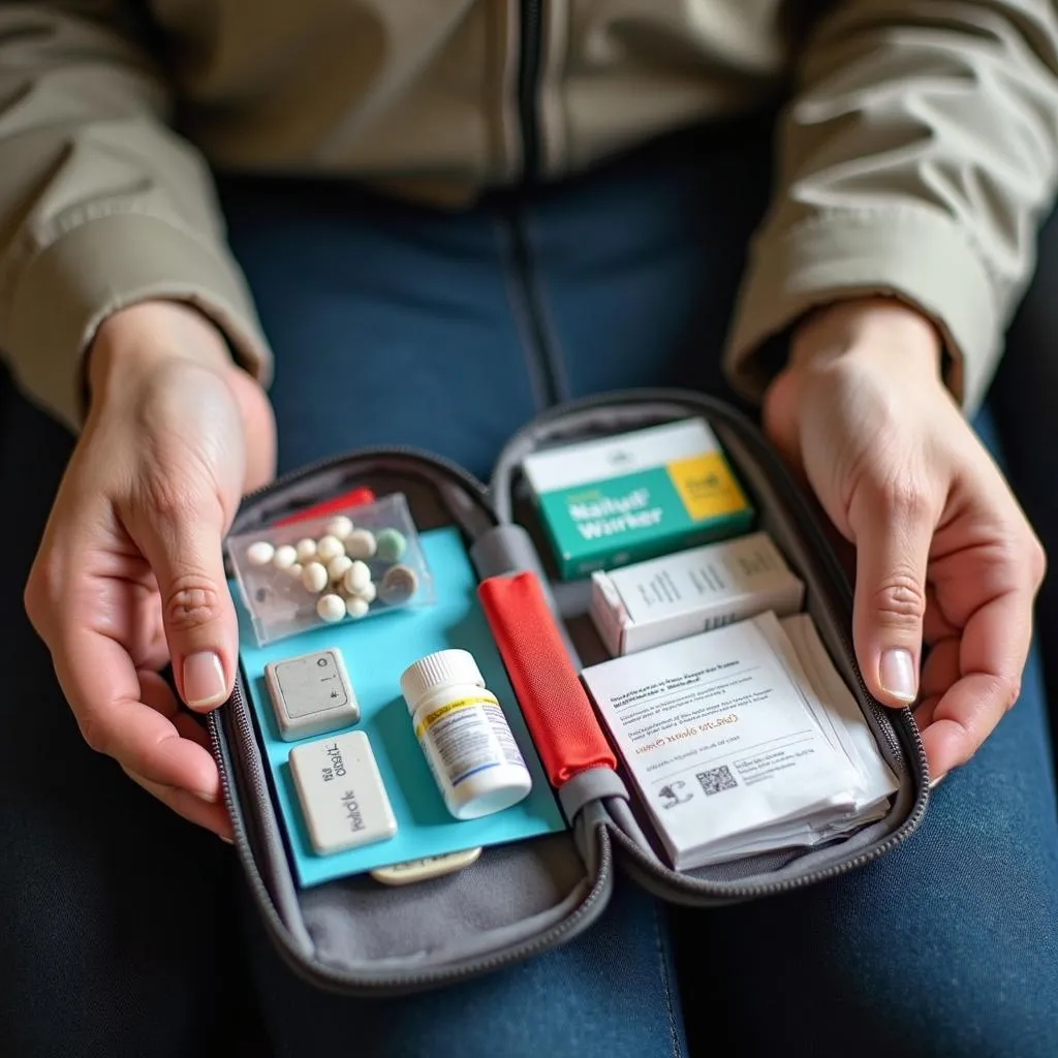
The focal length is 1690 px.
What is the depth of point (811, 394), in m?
0.621
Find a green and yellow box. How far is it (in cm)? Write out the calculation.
Position in the image: (634, 497)
Edges: (537, 508), (737, 483)
Size in pixels = √((737 − 537)² + (508 − 483)²) = 202 px
Actual size ≈ 7.3 cm
Distance = focal length × actual size / size in pixels = 1690 × 7.3 / 202 = 61.1 cm
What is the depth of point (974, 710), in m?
0.560
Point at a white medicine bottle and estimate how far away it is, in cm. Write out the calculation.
Position in the image: (464, 735)
Edges: (428, 654), (499, 810)
Size in pixels = √((499 − 428)² + (810 − 654)²) = 171 px
Actual size ≈ 5.5 cm
Distance = focal length × actual size / size in pixels = 1690 × 5.5 / 171 = 54.4 cm
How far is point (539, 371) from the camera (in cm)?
70.3
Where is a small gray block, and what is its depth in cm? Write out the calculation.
Position in the image: (311, 694)
Edges: (265, 676), (359, 713)
Size in pixels = √((359 − 265)² + (713 − 676)²) = 101 px
Actual size ≈ 3.3 cm
Distance = focal length × actual size / size in pixels = 1690 × 3.3 / 101 = 55.2 cm
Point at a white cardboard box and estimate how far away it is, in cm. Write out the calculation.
Position in the image: (691, 593)
Edges: (591, 617), (788, 570)
Size in pixels = √((788 − 591)² + (617 − 570)²) = 203 px
Actual size ≈ 7.0 cm
Distance = focal length × actual size / size in pixels = 1690 × 7.0 / 203 = 58.3 cm
